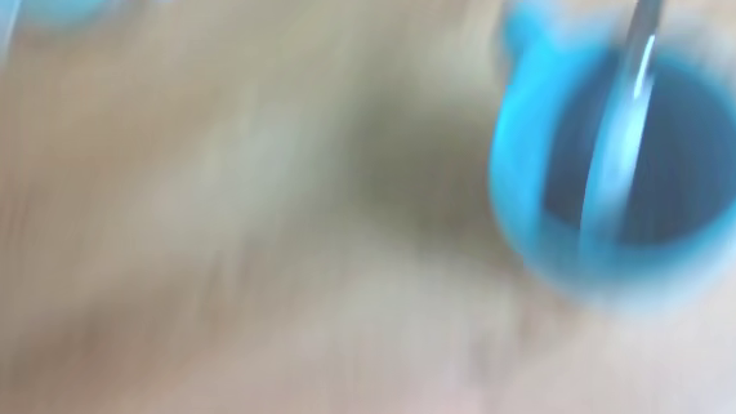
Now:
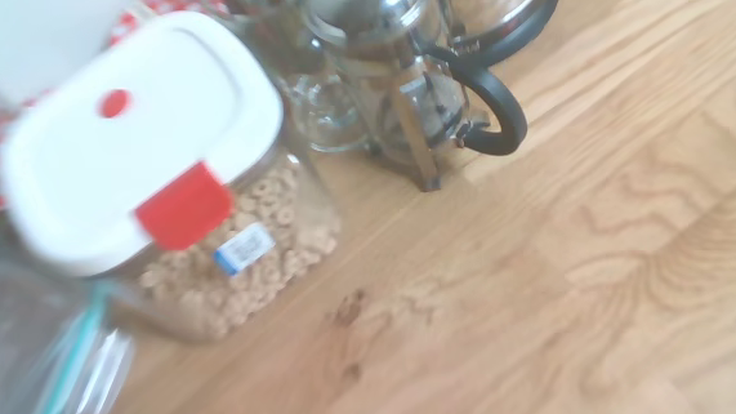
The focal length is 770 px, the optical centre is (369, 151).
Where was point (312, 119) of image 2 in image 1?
out of view
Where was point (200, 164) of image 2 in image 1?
out of view
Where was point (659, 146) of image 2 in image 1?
out of view
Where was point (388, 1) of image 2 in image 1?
out of view
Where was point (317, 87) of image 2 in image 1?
out of view
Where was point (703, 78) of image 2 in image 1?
out of view
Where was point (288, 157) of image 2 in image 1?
out of view
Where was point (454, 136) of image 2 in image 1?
out of view
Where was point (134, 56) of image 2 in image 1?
out of view
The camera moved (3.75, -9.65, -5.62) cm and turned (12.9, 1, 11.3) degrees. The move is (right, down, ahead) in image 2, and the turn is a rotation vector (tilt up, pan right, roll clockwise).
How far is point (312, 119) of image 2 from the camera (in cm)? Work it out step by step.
Match in image 1: out of view, so can't triangulate
Depth by eye ≈ 52.1 cm
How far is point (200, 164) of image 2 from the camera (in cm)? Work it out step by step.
Match in image 1: out of view, so can't triangulate
Depth by eye ≈ 37.7 cm
